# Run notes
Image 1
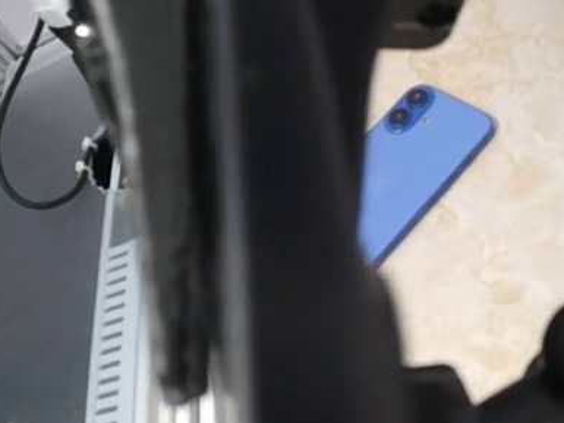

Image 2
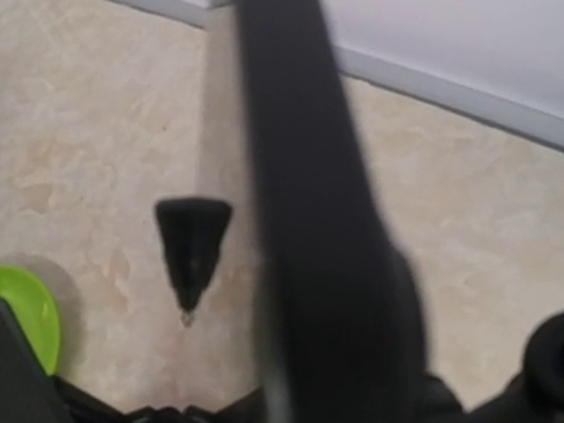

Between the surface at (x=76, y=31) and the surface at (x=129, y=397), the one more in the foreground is the surface at (x=129, y=397).
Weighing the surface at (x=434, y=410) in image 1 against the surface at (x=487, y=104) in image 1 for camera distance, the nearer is the surface at (x=434, y=410) in image 1.
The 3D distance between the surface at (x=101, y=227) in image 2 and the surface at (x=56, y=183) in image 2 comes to 0.069 m.
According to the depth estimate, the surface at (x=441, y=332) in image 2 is 0.394 m from the camera.
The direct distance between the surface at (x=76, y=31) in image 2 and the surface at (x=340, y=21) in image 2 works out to 0.264 m.
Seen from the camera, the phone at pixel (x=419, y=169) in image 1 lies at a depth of 0.451 m.
